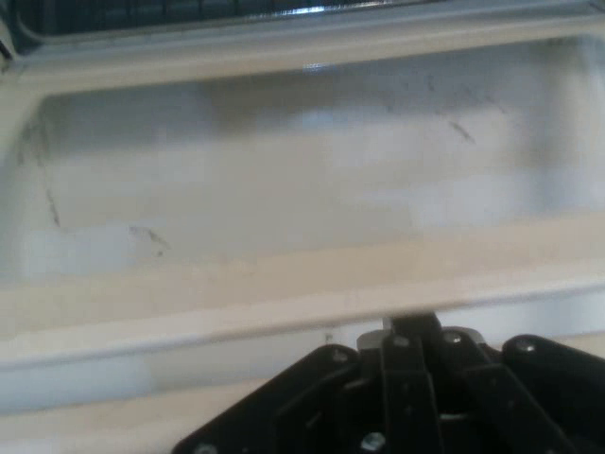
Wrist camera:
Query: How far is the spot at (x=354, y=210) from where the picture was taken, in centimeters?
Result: 36.2
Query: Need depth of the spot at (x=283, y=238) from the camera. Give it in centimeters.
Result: 35.5
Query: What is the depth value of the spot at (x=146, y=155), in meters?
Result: 0.374
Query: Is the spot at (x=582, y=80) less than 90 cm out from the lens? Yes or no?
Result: Yes
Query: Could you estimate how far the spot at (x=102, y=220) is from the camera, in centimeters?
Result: 35.8
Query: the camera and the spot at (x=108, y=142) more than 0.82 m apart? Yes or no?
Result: No
